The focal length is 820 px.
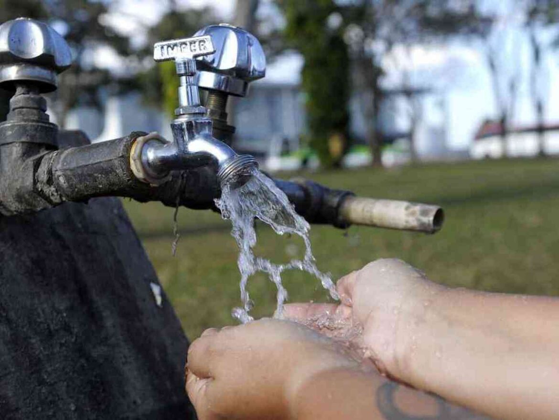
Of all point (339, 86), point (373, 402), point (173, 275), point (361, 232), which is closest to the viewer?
point (373, 402)

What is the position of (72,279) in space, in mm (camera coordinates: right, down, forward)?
(-306, 102, 1213)

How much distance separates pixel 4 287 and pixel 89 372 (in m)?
0.17

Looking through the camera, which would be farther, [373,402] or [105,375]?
[105,375]

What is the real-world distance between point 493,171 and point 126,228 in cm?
1685

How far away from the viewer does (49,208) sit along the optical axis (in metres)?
1.11

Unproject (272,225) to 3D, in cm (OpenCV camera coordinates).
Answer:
(-1, 2, 109)

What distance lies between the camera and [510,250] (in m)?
5.27

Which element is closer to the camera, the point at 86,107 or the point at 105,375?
the point at 105,375

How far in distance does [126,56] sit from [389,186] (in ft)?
41.7

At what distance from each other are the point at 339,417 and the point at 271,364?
0.11 meters

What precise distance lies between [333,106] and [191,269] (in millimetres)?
20038

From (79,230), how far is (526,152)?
129 feet

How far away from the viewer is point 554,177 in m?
13.6

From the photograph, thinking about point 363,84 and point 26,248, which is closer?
point 26,248

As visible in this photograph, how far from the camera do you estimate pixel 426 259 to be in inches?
190

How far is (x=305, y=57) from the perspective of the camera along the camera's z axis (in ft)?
76.3

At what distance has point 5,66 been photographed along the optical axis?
1.08m

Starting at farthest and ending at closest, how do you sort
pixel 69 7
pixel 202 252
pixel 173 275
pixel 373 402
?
1. pixel 69 7
2. pixel 202 252
3. pixel 173 275
4. pixel 373 402

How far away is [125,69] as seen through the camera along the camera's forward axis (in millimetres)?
25812

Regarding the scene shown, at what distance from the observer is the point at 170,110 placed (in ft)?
68.6

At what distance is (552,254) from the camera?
507 cm

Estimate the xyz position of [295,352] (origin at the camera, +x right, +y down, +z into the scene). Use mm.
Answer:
(16, 141, 813)
